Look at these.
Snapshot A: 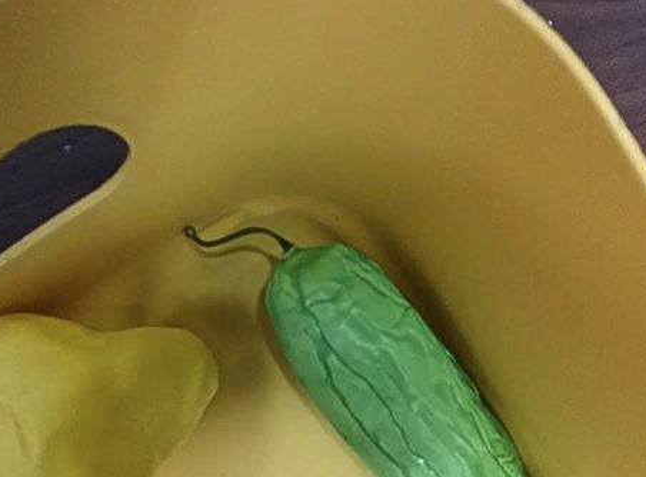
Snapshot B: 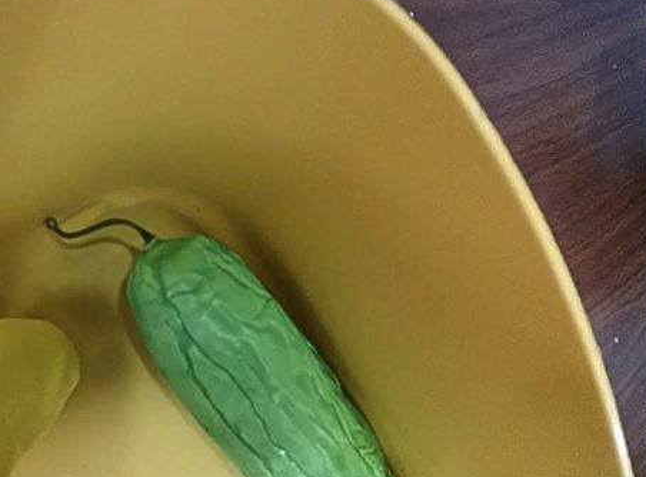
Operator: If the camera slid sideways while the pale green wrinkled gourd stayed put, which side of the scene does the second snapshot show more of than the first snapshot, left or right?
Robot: right
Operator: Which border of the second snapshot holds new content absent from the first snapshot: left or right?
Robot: right
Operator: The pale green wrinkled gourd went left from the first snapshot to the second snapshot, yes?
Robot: yes
